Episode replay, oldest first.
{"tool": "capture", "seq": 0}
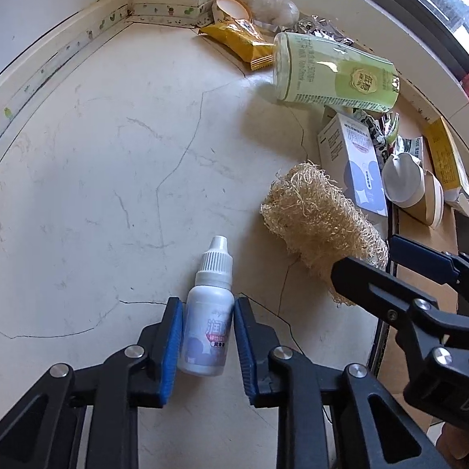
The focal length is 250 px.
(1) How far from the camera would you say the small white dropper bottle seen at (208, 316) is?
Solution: About 11.2 cm
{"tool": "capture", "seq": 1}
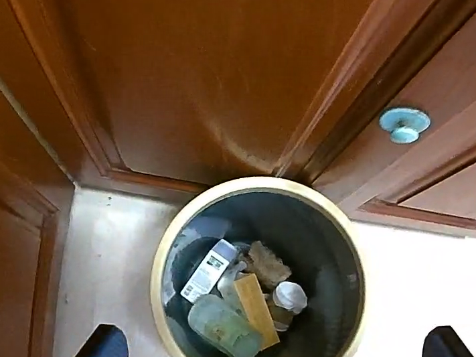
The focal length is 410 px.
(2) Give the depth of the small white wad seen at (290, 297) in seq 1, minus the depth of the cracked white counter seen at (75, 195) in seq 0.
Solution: 44.5 cm
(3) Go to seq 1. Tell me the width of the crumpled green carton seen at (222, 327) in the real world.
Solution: About 6.5 cm
